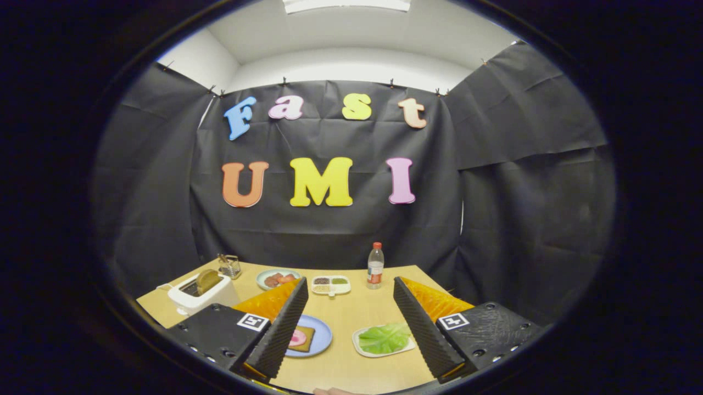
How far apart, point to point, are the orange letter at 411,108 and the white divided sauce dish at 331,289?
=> 1298 mm.
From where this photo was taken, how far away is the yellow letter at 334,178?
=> 996 mm.
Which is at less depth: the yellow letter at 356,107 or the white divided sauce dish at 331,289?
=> The white divided sauce dish.
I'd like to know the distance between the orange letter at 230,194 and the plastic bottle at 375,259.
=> 916 mm.
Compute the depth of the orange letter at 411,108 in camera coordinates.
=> 1019 mm.
